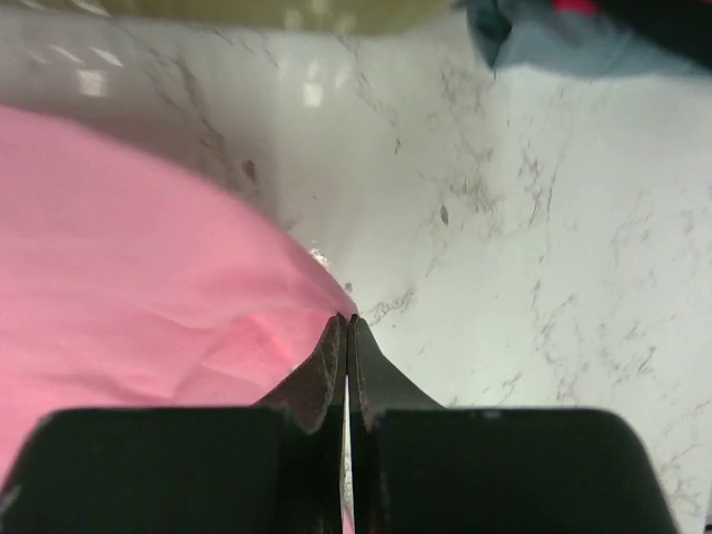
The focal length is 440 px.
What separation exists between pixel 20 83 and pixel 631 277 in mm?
420

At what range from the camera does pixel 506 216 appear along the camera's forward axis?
11.91 inches

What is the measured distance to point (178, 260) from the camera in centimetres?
22.9

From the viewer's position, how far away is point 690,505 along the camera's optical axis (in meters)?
0.39

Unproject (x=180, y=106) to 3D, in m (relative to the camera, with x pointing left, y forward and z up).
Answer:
(0.099, 0.246, 0.092)

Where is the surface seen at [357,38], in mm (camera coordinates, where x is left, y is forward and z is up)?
(-2, 262, 139)

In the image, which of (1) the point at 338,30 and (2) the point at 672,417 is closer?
(1) the point at 338,30

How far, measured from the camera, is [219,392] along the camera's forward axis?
10.30 inches

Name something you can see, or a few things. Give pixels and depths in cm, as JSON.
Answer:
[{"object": "pink shirt", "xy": [122, 267], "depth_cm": 23.1}, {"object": "grey-blue cloth", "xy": [579, 45], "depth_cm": 25.7}]

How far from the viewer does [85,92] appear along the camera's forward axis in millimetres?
235

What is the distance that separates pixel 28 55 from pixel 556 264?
35.0 centimetres

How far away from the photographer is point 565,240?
12.45 inches

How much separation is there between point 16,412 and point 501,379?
313 millimetres

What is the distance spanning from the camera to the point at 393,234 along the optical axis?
286 mm

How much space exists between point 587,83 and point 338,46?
177mm

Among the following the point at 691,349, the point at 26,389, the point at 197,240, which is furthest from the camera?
the point at 691,349

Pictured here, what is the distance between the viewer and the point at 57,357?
9.57 inches

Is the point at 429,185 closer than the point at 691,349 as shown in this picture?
Yes
